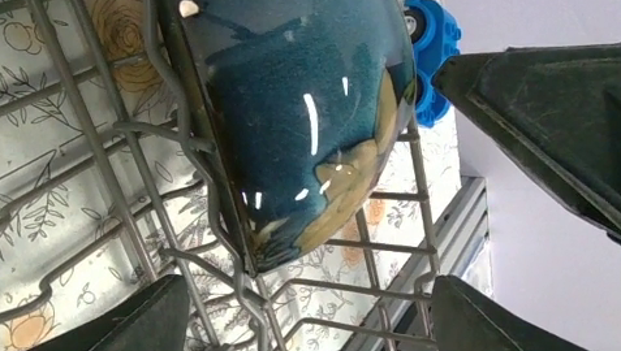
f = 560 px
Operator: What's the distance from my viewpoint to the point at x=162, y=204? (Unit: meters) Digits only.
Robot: 0.231
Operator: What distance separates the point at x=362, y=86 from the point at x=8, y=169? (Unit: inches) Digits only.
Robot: 4.8
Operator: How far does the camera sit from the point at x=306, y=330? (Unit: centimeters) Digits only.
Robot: 34.2
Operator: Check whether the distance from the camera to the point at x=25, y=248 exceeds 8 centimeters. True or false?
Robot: true
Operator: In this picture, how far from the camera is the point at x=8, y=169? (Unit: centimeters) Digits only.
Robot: 18.7
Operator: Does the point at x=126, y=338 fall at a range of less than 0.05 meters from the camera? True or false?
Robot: false
